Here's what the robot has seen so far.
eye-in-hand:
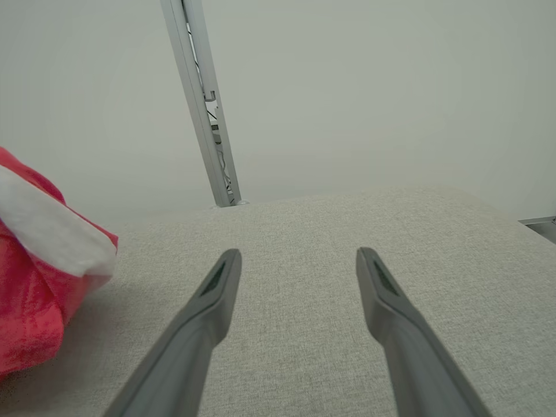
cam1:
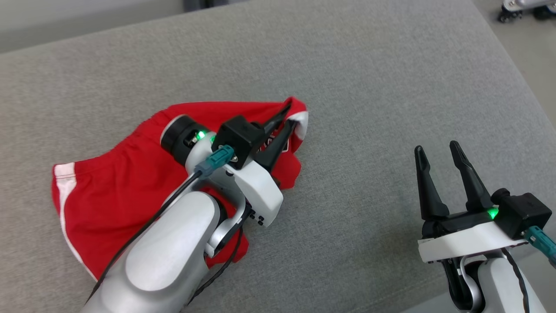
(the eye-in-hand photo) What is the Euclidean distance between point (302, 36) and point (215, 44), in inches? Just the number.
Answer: 6.9
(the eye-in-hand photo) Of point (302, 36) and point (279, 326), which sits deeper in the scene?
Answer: point (302, 36)
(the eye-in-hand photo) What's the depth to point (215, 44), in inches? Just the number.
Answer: 23.9
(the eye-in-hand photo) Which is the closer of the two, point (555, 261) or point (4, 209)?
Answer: point (4, 209)
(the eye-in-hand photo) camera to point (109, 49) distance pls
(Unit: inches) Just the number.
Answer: 23.4
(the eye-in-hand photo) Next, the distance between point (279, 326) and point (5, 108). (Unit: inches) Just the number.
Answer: 30.3
